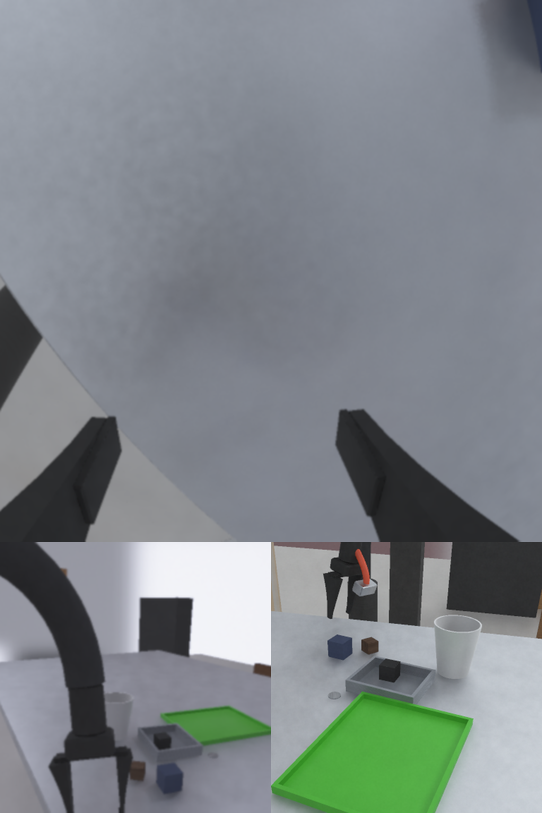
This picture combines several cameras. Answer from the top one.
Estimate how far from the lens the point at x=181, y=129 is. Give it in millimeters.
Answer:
79 millimeters or so.
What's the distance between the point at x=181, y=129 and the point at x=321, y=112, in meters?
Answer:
Just about 0.033 meters.
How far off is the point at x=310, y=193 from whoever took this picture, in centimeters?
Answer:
Somewhere near 9.1 centimeters.
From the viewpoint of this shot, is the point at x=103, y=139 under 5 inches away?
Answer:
yes
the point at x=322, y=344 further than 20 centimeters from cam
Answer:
no
